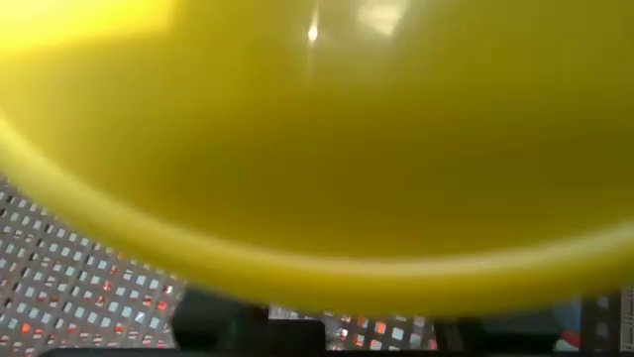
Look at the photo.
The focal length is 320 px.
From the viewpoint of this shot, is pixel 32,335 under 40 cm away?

yes

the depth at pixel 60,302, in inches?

9 in

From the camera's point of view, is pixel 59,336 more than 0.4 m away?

no

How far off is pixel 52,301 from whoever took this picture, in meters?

0.23 m

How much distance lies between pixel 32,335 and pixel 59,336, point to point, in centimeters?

2 cm

